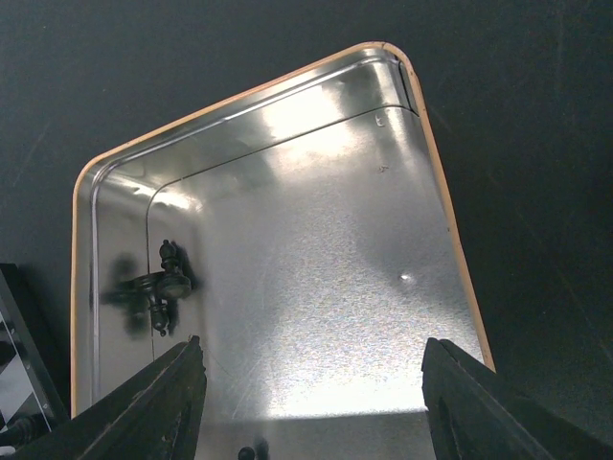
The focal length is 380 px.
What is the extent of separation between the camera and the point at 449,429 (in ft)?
0.263

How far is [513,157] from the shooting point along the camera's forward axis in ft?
0.562

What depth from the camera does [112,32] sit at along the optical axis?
0.309m

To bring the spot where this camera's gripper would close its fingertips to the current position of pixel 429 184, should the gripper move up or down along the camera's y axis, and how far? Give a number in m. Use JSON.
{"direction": "up", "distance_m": 0.056}

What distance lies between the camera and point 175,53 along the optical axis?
0.899ft

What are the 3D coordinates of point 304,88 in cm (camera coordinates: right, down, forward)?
(0.1, -6.5, 17.0)

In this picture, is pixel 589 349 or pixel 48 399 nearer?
pixel 589 349

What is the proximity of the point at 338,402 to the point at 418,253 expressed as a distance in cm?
8.1

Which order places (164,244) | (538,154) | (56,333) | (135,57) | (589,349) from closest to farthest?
(589,349)
(538,154)
(164,244)
(56,333)
(135,57)

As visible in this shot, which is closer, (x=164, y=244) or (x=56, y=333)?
(x=164, y=244)

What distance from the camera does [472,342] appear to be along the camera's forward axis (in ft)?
0.526

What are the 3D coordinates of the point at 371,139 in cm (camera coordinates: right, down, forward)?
(3.6, -4.8, 19.7)

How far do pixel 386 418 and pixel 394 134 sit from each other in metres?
0.137

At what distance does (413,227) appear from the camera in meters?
0.181

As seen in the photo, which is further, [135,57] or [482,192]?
[135,57]

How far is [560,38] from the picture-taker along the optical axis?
0.568 feet

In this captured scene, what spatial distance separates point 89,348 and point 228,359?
2.74 inches

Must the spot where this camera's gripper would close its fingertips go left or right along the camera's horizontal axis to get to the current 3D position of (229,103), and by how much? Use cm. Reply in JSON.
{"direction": "left", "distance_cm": 3.7}

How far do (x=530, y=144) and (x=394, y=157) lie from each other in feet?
0.201

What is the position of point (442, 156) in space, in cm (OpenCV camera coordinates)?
(6.9, -3.7, 18.4)

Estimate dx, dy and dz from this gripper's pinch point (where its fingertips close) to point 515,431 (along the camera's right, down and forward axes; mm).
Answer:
(28, -4, -41)

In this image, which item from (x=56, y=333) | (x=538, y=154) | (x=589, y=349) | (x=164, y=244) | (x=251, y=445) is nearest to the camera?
(x=589, y=349)

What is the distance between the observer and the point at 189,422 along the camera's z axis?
0.277 ft

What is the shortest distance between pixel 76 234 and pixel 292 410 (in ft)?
0.472

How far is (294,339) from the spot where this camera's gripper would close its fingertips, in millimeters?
101

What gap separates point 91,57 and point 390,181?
28.3 centimetres

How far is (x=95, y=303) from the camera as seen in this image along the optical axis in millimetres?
194
